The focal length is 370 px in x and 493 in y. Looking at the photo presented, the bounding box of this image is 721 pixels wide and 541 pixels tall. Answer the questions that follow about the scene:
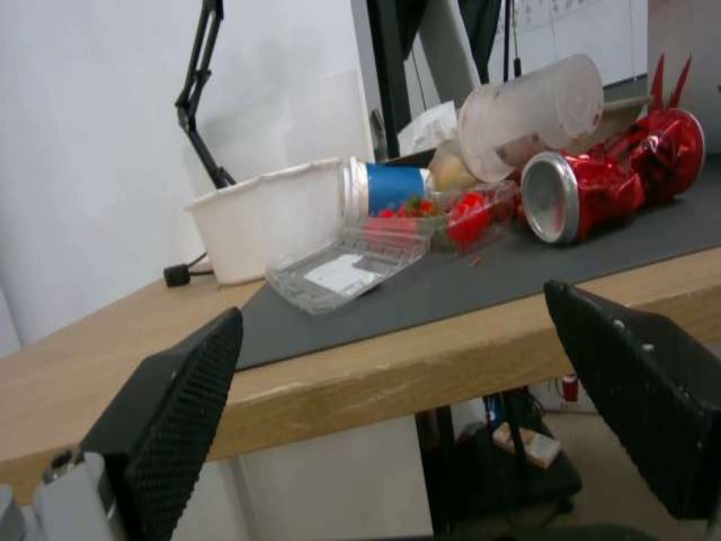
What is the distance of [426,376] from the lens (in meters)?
0.175

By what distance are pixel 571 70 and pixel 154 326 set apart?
46.5cm

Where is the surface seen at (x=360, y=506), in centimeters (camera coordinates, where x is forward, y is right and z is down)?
(96.7, -0.6, 45.2)

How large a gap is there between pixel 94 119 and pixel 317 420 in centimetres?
91.0

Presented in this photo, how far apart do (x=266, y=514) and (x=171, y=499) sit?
1.019m

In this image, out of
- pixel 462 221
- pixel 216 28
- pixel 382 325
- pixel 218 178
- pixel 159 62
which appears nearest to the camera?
pixel 382 325

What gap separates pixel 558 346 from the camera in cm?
17.1

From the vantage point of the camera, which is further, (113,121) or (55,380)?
(113,121)

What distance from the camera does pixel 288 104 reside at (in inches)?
31.35

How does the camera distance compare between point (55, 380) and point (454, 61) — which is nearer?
point (55, 380)

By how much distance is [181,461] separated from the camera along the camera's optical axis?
0.079 meters

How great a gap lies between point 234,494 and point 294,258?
623mm

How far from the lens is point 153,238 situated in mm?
849

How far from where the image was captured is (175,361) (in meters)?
0.084

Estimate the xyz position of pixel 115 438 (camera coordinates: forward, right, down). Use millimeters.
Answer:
(68, -46, 22)

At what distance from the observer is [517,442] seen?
107.6 centimetres

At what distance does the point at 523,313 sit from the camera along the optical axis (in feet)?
0.611

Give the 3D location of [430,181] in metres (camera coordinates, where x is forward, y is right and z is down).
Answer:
(0.505, 0.095, -0.100)

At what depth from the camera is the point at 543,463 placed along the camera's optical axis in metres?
1.077

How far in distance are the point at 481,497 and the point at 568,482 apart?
0.244 meters

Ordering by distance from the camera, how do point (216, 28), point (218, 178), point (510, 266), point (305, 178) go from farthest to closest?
point (218, 178) > point (216, 28) > point (305, 178) > point (510, 266)

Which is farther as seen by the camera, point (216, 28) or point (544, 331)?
point (216, 28)

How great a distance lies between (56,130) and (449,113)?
869 millimetres
